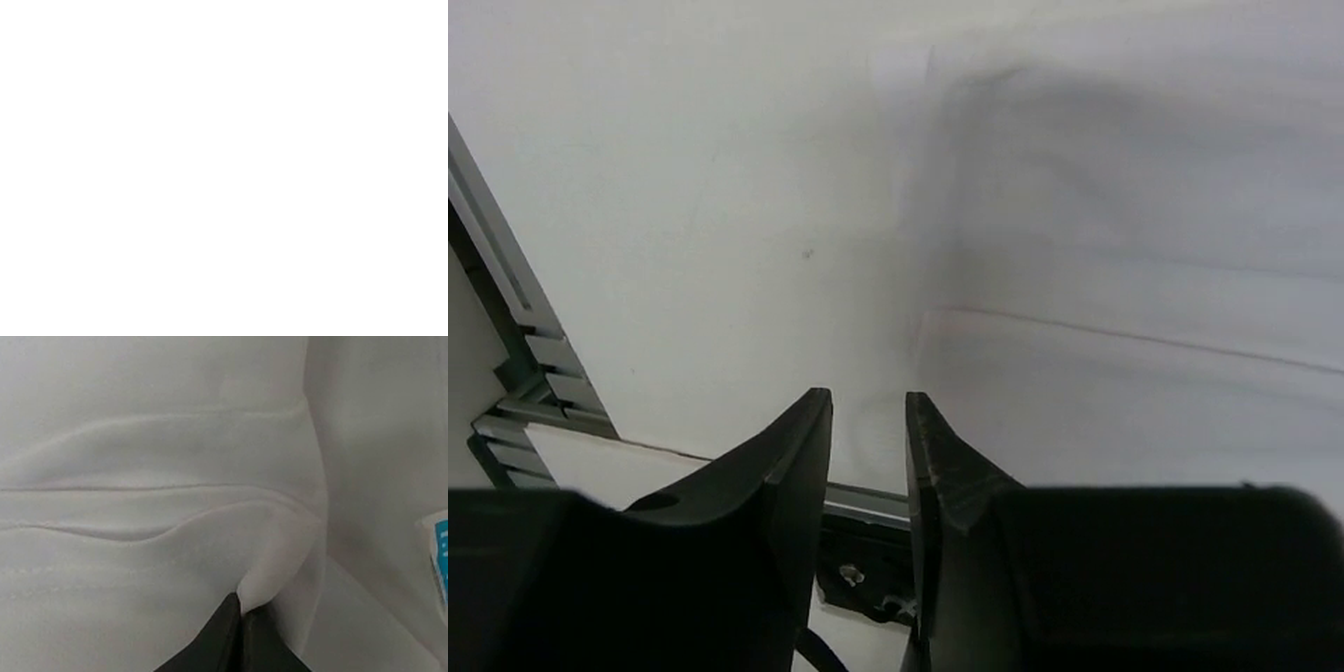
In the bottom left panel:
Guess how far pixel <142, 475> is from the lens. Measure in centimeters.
13.6
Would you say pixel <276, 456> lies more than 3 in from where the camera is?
yes
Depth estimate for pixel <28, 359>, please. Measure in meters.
0.128
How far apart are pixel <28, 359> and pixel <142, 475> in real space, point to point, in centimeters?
3.4
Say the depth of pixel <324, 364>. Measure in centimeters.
12.0
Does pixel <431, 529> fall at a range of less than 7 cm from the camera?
no
